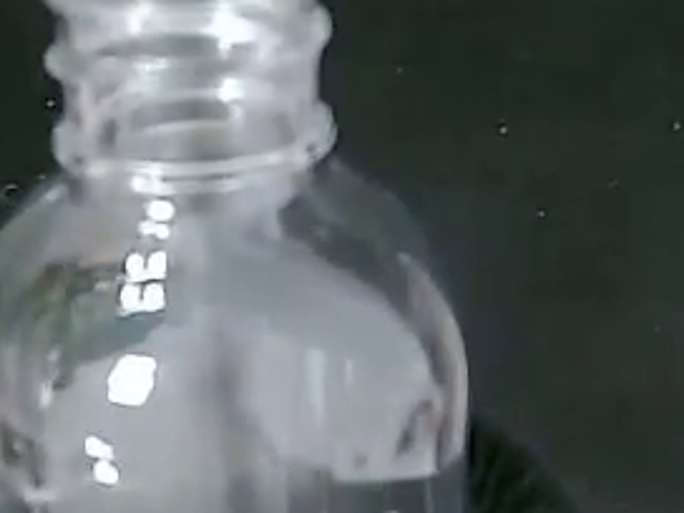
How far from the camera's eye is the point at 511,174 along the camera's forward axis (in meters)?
0.179

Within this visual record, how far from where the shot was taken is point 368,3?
167mm

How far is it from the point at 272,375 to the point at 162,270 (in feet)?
0.046

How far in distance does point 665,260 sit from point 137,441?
109mm

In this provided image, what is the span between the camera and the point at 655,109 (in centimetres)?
17.3

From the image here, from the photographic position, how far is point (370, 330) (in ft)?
0.352

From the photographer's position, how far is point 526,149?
0.177 metres

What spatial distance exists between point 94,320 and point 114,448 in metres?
0.012

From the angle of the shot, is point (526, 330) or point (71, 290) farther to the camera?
point (526, 330)

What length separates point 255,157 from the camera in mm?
104

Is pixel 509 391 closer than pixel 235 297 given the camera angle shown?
No

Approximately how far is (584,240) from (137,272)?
0.098 m

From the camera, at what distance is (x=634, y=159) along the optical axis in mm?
177

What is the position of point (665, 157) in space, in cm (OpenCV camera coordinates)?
(4.9, -1.5, 17.7)

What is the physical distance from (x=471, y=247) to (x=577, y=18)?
3.9 cm

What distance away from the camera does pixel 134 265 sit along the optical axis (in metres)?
0.104

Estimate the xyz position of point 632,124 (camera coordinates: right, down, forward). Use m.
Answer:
(0.044, -0.020, 0.175)

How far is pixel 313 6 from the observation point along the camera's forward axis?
16.7cm

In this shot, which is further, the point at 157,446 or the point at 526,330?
the point at 526,330

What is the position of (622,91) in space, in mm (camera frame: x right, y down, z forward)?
(41, -24, 172)
